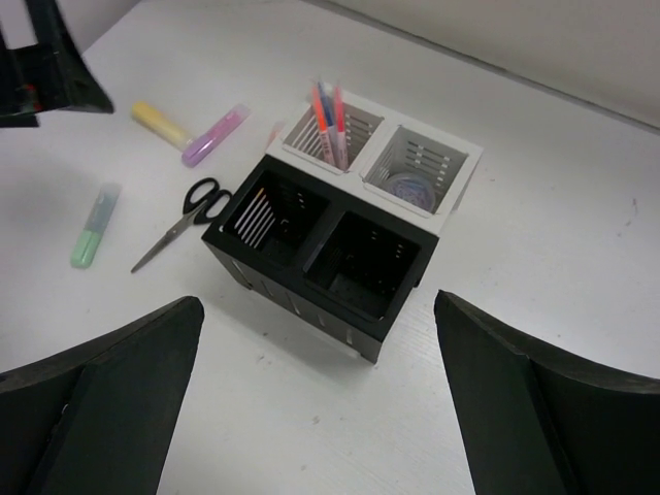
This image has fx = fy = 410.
Operator: Between point column 557, row 450 and point column 414, row 239, how much farther out is the latter? A rough figure will do. Reply in plain English.
Robot: Depth-wise, point column 414, row 239 exceeds point column 557, row 450 by 11 in.
Operator: Depth estimate for point column 565, row 227, please. A rough figure will do. Reply in plain English.
Robot: The range from the camera to point column 565, row 227 is 19 in.
Operator: Which one is less deep in the scene, point column 268, row 414 or point column 573, row 437? Reply in plain English.
Robot: Checking point column 268, row 414 against point column 573, row 437, the one with less depth is point column 573, row 437.
Operator: Farther one, point column 267, row 23 or point column 360, row 305? Reply in plain English.
Robot: Measured from the camera, the farther of point column 267, row 23 and point column 360, row 305 is point column 267, row 23.
